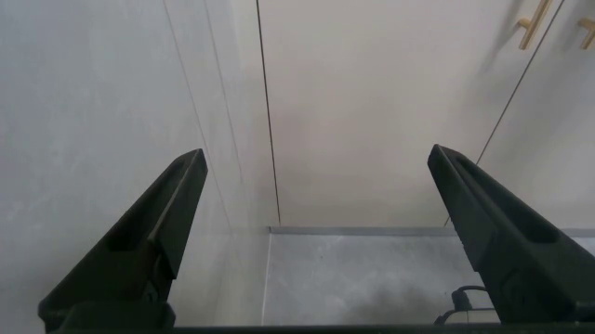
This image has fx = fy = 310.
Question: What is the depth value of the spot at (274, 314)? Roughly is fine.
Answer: Maybe 70 cm.

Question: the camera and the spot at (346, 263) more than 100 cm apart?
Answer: No

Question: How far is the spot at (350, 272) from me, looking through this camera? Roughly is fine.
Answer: Close to 77 cm.

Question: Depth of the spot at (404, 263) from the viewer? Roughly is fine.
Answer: Looks like 79 cm.

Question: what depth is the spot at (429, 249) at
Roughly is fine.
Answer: Its depth is about 81 cm.

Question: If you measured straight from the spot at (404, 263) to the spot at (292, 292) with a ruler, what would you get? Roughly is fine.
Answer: About 30 cm apart.

